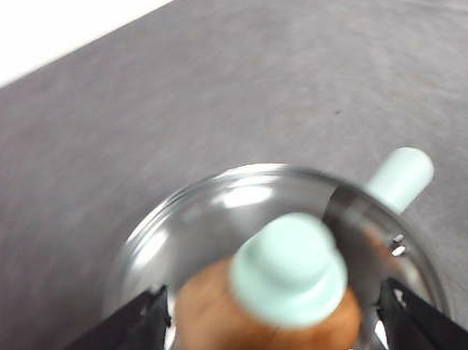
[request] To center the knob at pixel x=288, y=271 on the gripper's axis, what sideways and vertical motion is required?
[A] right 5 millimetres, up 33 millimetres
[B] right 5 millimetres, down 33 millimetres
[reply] B
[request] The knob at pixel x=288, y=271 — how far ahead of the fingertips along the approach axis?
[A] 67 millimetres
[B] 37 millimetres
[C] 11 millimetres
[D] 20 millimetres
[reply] A
